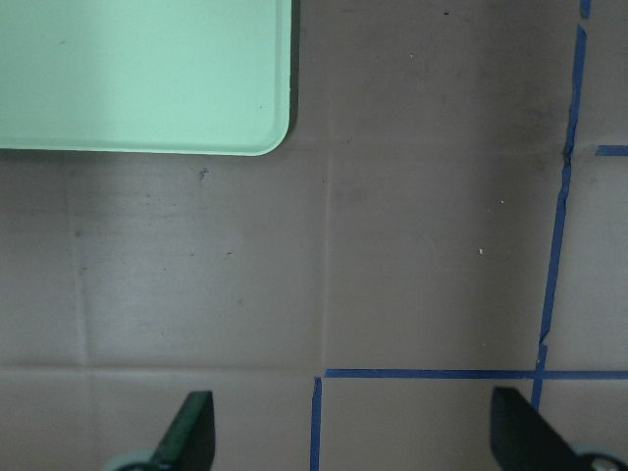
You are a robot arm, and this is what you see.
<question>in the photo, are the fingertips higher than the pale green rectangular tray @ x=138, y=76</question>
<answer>no</answer>
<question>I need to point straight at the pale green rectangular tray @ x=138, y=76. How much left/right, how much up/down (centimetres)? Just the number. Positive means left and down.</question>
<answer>(17.6, -17.7)</answer>
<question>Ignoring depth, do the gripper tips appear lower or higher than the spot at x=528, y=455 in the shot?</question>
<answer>higher</answer>
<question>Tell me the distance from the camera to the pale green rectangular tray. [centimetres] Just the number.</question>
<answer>41.4</answer>
